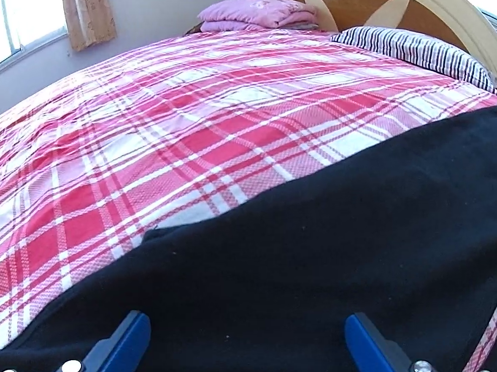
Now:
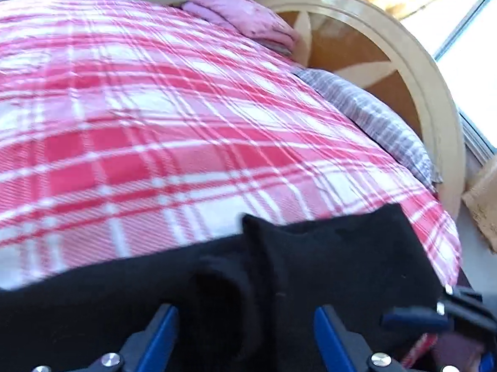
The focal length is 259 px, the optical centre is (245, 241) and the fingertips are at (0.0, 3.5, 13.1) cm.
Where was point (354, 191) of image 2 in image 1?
[434, 107]
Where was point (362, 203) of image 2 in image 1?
[445, 114]
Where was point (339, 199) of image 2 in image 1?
[427, 115]
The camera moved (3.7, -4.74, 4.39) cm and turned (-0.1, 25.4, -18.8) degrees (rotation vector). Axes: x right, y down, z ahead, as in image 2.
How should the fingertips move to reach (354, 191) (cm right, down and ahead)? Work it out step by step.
In image 1: (434, 107)
Lens distortion: too large to triangulate
Depth ≈ 29.6 cm
Right of the camera ≈ 13.4 cm
Down from the camera ≈ -6.3 cm
Offset = (right, down, depth) - fingertips = (13.4, -6.3, 29.6) - (0.0, 3.5, 13.1) = (13.4, -9.8, 16.5) cm
If I closed now, would that point be between the fingertips? no
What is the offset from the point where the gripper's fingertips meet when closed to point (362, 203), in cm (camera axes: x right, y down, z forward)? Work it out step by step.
In image 1: (445, 114)
Lens distortion: too large to triangulate
Depth ≈ 28.7 cm
Right of the camera ≈ 14.1 cm
Down from the camera ≈ -4.6 cm
Offset = (right, down, depth) - fingertips = (14.1, -4.6, 28.7) - (0.0, 3.5, 13.1) = (14.1, -8.1, 15.6) cm
If I closed now, would that point be between the fingertips? no
